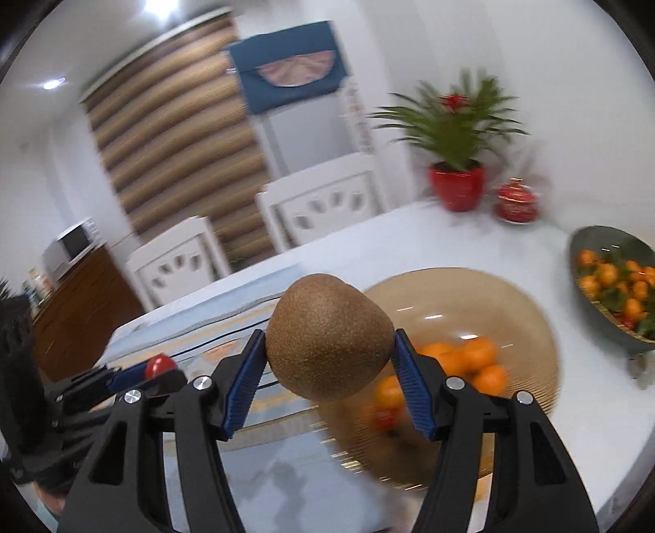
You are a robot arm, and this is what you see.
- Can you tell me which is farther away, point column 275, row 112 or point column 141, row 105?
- Point column 141, row 105 is deeper.
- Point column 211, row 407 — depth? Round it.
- About 7 centimetres.
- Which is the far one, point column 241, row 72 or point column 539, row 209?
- Point column 241, row 72 is further.
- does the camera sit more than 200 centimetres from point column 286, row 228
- No.
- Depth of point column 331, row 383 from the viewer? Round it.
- 10 centimetres, roughly.
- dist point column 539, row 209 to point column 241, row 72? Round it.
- Approximately 118 centimetres.
